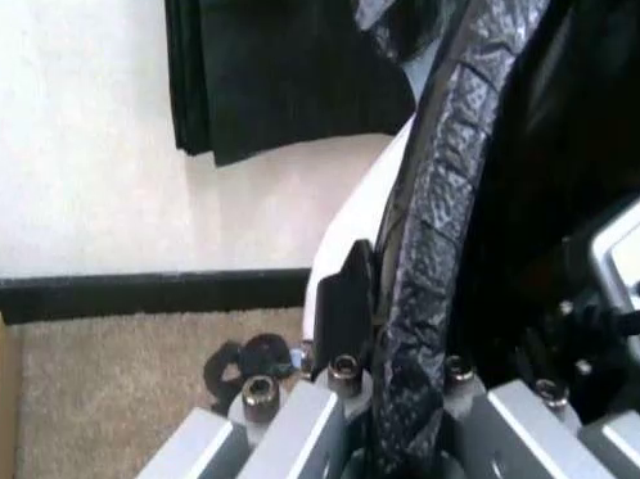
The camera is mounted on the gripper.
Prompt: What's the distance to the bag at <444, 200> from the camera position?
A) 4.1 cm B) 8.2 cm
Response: B

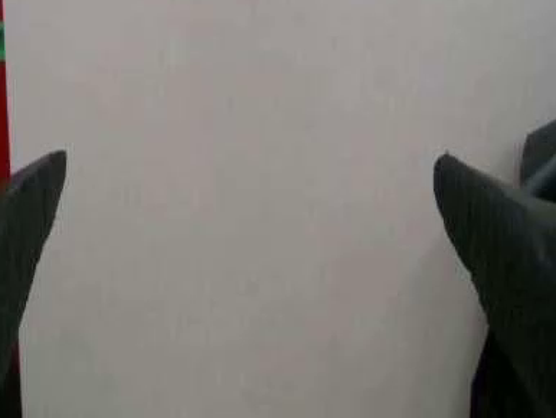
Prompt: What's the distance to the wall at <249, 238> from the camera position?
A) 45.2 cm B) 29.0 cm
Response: A

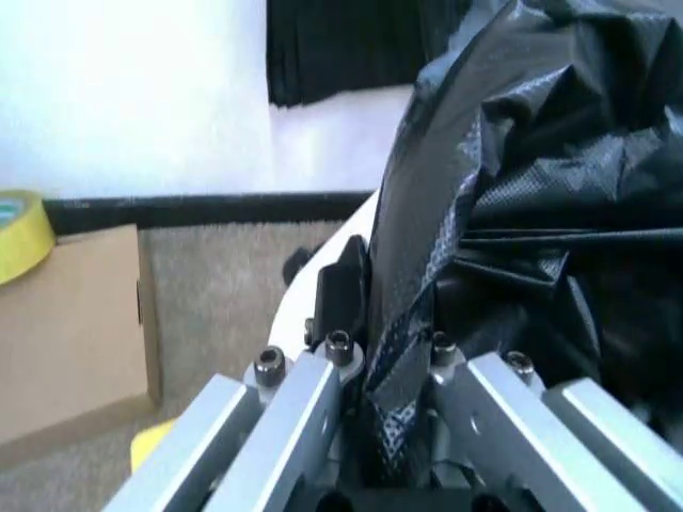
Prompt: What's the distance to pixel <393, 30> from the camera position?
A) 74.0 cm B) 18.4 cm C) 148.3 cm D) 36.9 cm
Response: D

